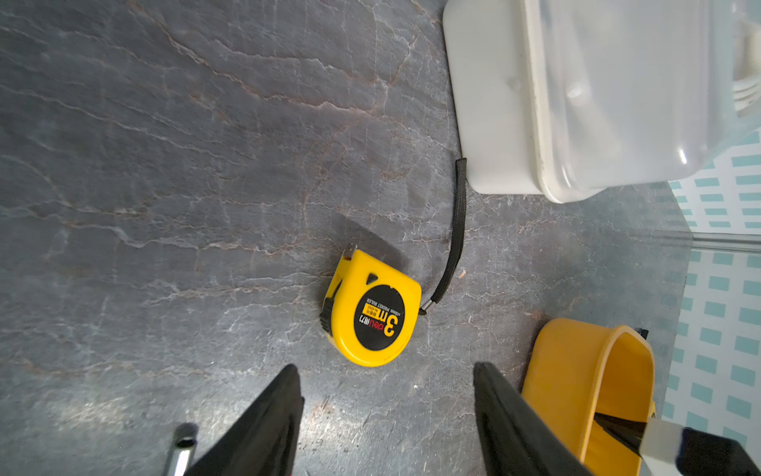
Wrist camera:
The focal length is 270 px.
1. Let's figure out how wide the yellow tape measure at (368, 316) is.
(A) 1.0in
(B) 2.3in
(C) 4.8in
B
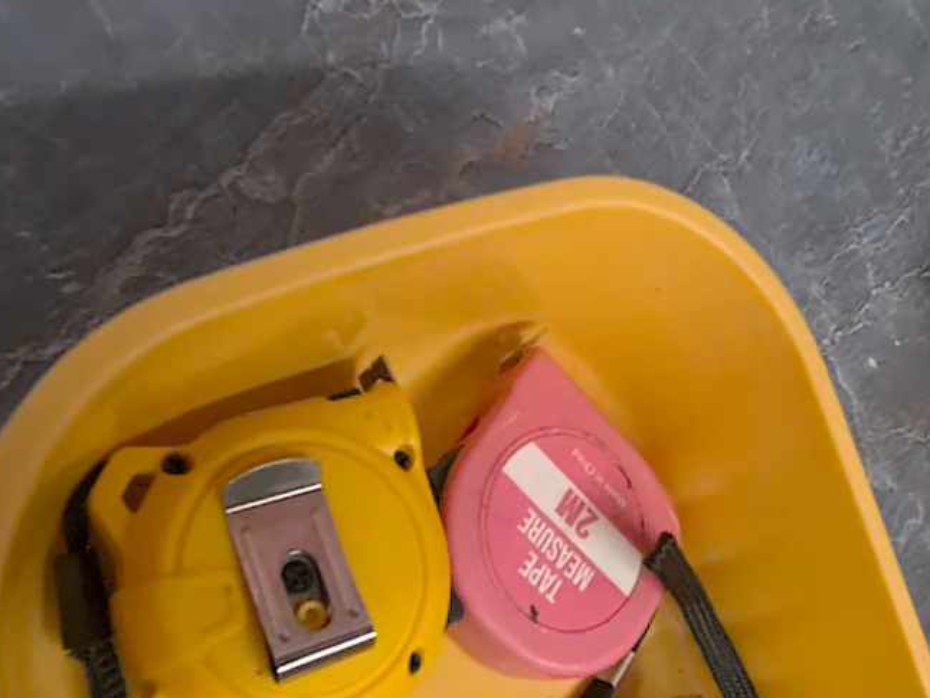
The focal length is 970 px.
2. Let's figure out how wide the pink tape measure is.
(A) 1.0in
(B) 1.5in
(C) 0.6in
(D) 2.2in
D
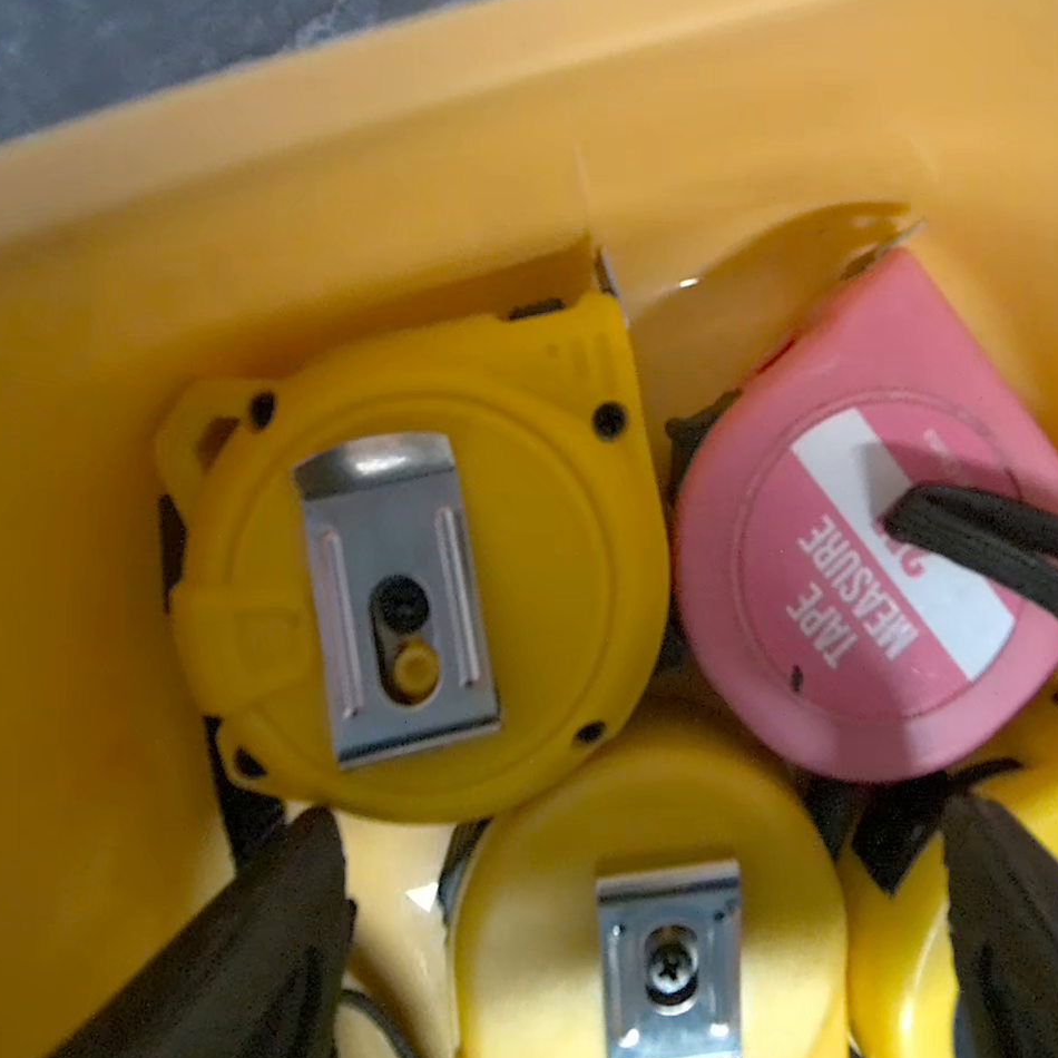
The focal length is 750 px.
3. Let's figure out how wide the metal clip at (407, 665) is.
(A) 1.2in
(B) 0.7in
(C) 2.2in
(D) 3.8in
B
